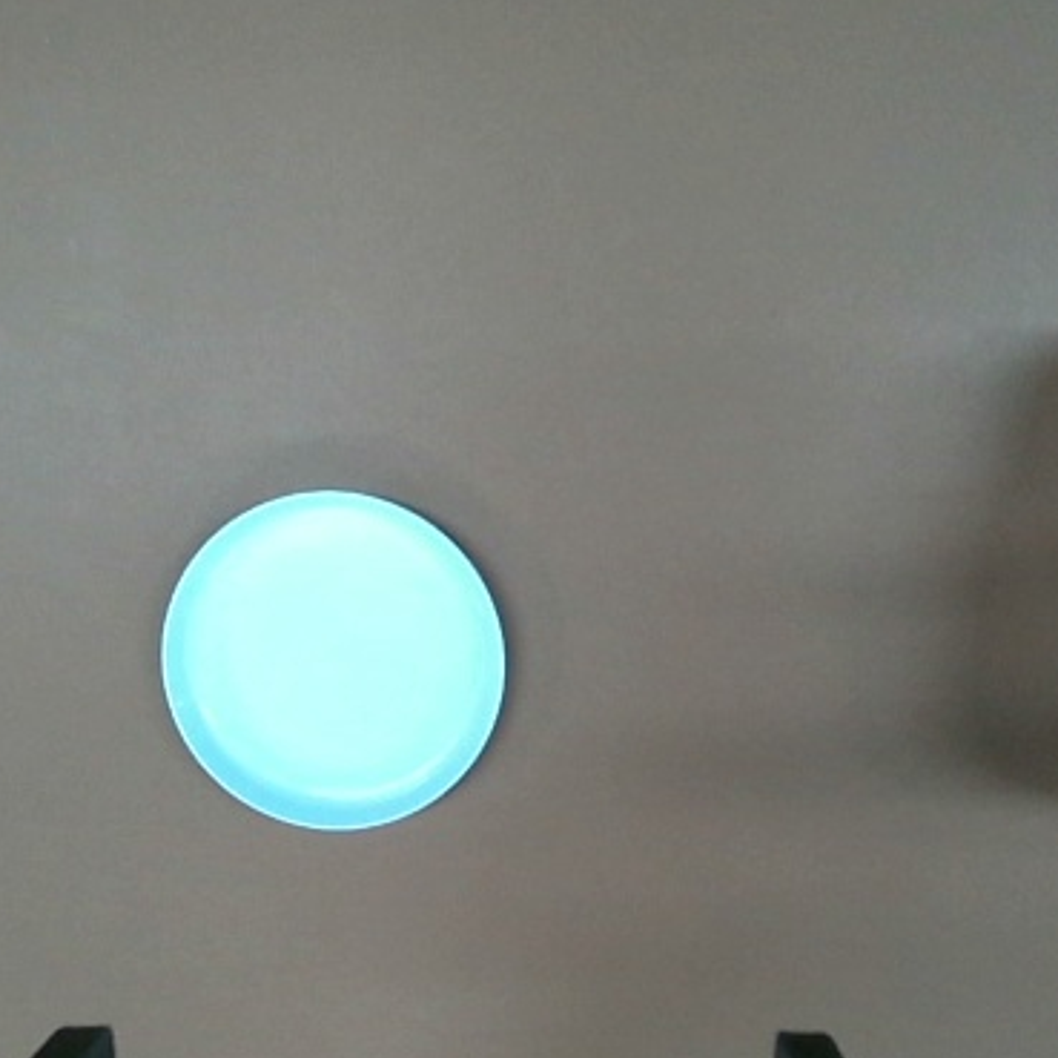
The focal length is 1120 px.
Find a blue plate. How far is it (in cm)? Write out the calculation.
Location: (334, 663)
Edge pixels: (161, 660), (506, 660)
Size in the image = 506 - 161 = 345 px
Real size: about 18.8 cm
Depth = focal length * real size / size in the image = 1120 * 18.8 / 345 = 61.0 cm
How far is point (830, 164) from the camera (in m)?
0.57
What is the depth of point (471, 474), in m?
0.60
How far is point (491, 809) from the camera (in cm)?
63.4
